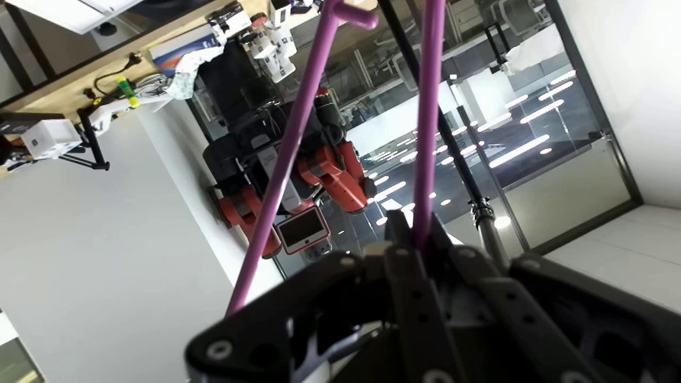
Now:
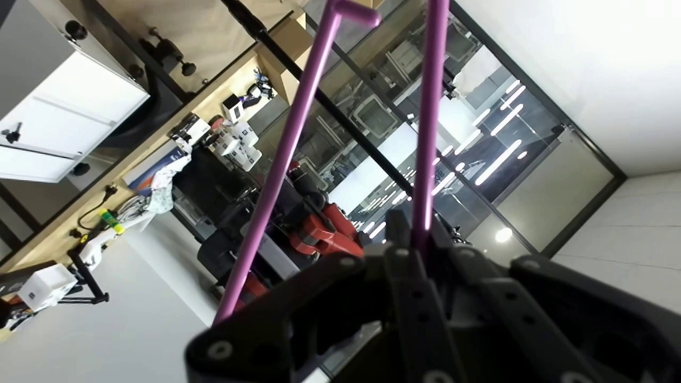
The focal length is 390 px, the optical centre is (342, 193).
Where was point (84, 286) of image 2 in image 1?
[87, 149]
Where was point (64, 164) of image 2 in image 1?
[93, 16]
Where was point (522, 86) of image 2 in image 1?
[571, 81]
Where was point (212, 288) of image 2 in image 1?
[209, 188]
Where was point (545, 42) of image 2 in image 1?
[618, 39]
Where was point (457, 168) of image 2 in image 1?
[480, 143]
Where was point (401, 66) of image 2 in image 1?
[457, 23]
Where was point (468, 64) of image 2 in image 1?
[528, 40]
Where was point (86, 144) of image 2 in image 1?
[119, 4]
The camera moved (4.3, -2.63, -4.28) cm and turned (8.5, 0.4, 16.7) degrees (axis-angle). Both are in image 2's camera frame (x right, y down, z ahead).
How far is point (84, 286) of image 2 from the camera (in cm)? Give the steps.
Same point in image 1: (87, 149)
Lens distortion: small
Without the rotation = (87, 149) rotated by (-8.5, -0.4, -16.7) degrees = (87, 283)
Disparity in x = 87 - 84 = 3 px, too small to triangulate
Depth by eye ≈ 168.0 cm
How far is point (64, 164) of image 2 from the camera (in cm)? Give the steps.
Same point in image 1: (93, 16)
Lens distortion: small
Without the rotation = (93, 16) rotated by (-8.5, -0.4, -16.7) degrees = (68, 155)
Disparity in y = 155 - 164 = -9 px, too small to triangulate
Depth by eye ≈ 137.6 cm
